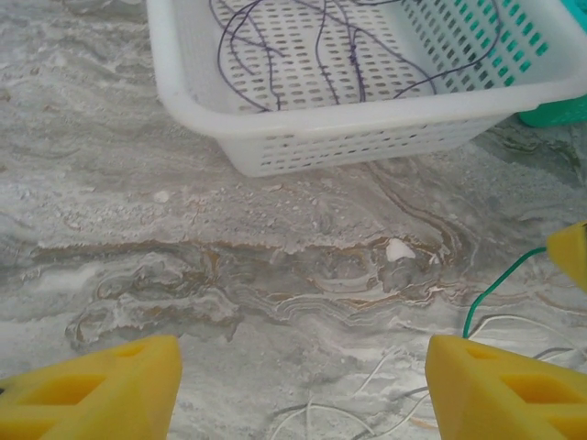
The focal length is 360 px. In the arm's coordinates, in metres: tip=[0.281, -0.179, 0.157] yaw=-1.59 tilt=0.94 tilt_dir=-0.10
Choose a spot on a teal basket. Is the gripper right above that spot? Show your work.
Teal basket: at (565, 112)
Spot straight below the gripper: (276, 388)
Gap right in the picture ≈ 0.235 m
Gap up in the picture ≈ 0.211 m
Picture right, in the arm's axes = (cos(yaw), sin(yaw)) = (cos(-1.59), sin(-1.59)) = (-0.019, -1.000)
Picture up, in the arm's axes = (-sin(yaw), cos(yaw)) = (1.000, -0.019)
Move = gap right * picture right + gap up * picture up = 0.235 * (-0.019, -1.000) + 0.211 * (1.000, -0.019) = (0.207, -0.239) m
Goal = tip + move = (0.281, -0.179) + (0.207, -0.239) = (0.488, -0.418) m
Distance to move = sqrt(0.207^2 + (-0.239)^2) = 0.316 m
Lined up (within 0.02 m)? 0.316 >= 0.02, so no
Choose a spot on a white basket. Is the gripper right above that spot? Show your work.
White basket: at (538, 55)
Spot straight below the gripper: (276, 388)
Gap right in the picture ≈ 0.170 m
Gap up in the picture ≈ 0.204 m
Picture right, in the arm's axes = (cos(yaw), sin(yaw)) = (cos(-1.59), sin(-1.59)) = (-0.019, -1.000)
Picture up, in the arm's axes = (-sin(yaw), cos(yaw)) = (1.000, -0.019)
Move = gap right * picture right + gap up * picture up = 0.170 * (-0.019, -1.000) + 0.204 * (1.000, -0.019) = (0.201, -0.174) m
Goal = tip + move = (0.281, -0.179) + (0.201, -0.174) = (0.482, -0.353) m
Distance to move = sqrt(0.201^2 + (-0.174)^2) = 0.266 m
Lined up (within 0.02 m)? 0.266 >= 0.02, so no
